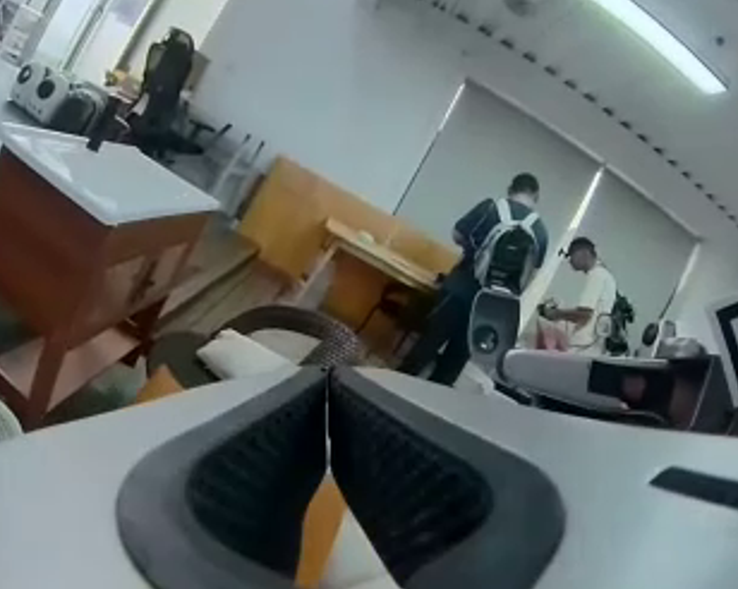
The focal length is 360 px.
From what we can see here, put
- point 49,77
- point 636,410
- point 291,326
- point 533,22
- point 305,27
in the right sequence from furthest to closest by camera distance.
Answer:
point 305,27 > point 533,22 > point 49,77 > point 291,326 > point 636,410

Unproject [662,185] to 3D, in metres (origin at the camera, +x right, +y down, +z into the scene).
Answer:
(3.676, -1.110, 3.810)

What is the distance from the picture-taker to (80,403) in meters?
1.068

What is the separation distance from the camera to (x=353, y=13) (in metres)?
2.913

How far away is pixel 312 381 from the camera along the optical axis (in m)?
0.103

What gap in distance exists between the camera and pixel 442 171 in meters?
3.579

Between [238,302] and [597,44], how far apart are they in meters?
3.581

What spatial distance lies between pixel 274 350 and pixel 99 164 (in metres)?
0.816

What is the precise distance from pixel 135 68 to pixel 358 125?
2706 millimetres

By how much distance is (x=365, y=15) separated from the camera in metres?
2.934

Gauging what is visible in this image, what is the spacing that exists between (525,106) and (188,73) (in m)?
3.340

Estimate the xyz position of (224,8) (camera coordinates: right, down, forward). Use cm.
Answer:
(-146.5, -286.8, 274.8)

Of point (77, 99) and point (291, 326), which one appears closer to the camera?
point (291, 326)

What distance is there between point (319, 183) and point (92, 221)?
9.205ft

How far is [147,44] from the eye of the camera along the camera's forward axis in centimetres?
298.4

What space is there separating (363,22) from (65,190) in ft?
11.441

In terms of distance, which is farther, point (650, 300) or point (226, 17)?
point (650, 300)

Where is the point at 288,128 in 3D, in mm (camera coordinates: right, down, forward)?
(-768, -1589, 3181)

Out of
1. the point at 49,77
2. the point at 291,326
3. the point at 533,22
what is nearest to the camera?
the point at 291,326

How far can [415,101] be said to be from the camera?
10.753 ft

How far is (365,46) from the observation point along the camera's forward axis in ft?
9.971

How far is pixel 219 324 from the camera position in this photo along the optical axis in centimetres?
194.6

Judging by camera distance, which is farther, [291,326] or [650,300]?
[650,300]
